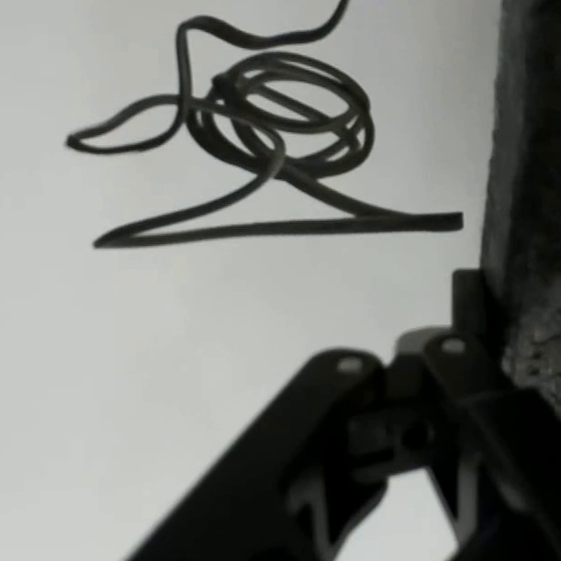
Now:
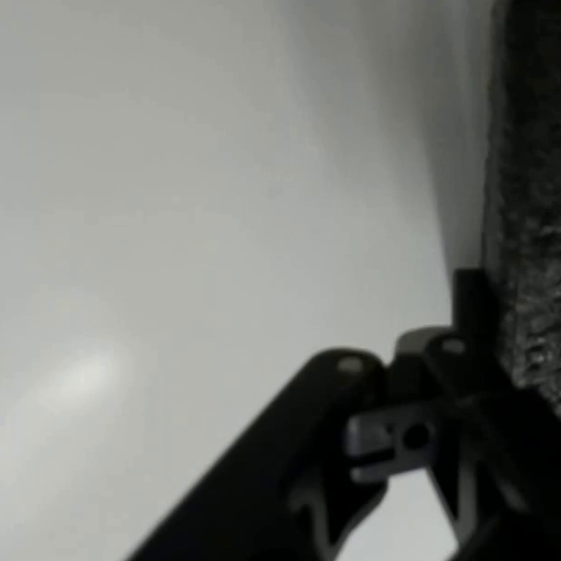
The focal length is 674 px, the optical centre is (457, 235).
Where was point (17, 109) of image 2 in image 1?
out of view
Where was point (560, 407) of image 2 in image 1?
moved
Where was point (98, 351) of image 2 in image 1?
out of view
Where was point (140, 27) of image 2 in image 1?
out of view
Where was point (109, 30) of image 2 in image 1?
out of view
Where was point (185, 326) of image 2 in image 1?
out of view
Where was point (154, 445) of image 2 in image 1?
out of view
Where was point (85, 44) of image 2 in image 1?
out of view
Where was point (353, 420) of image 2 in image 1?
on the gripper
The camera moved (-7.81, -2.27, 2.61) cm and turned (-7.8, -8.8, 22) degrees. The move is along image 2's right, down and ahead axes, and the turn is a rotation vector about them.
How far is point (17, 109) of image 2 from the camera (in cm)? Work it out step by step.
In image 1: out of view, so can't triangulate
Estimated depth ≈ 16.6 cm
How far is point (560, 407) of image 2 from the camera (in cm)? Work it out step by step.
In image 1: it moved, so can't triangulate
Estimated depth ≈ 14.8 cm
